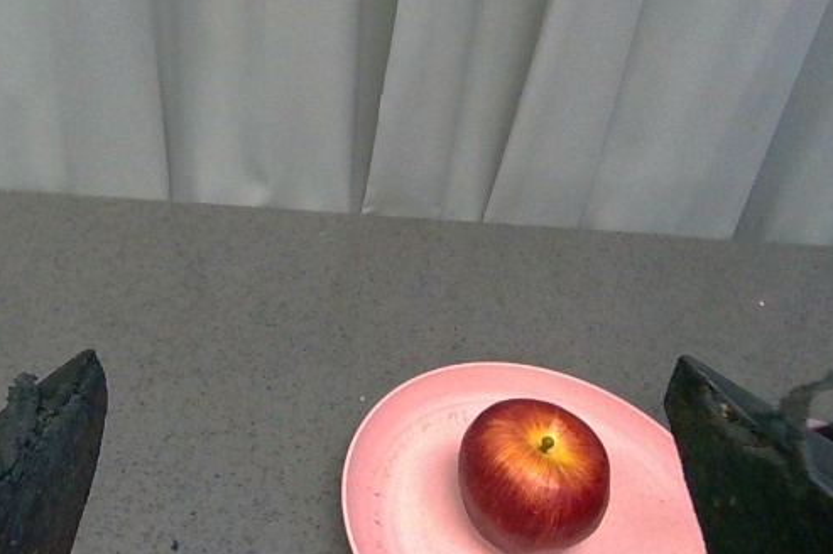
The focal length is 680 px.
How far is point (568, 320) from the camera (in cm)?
57.5
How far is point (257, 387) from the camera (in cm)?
48.4
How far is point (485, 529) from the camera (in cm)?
36.0
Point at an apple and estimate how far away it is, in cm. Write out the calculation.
Pixel: (531, 458)
Edge pixels: (458, 480), (609, 480)
Span in the image = 609 − 458 = 151 px
Physical span ≈ 7.7 cm
Depth = focal length × physical span ÷ span in the image = 680 × 7.7 ÷ 151 = 34.7 cm
